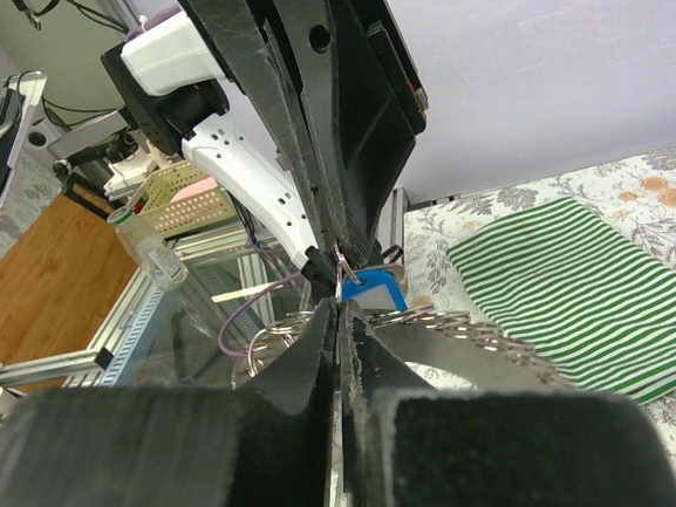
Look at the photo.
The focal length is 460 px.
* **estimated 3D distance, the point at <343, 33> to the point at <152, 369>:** 66.8 cm
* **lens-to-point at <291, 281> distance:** 74.2 cm
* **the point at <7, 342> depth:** 168.6 cm
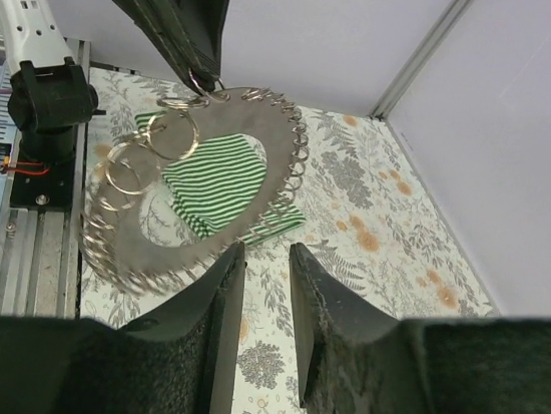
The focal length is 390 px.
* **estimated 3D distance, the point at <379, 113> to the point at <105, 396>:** 111.0 cm
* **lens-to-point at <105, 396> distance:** 3.2 cm
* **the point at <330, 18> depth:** 82.3 cm
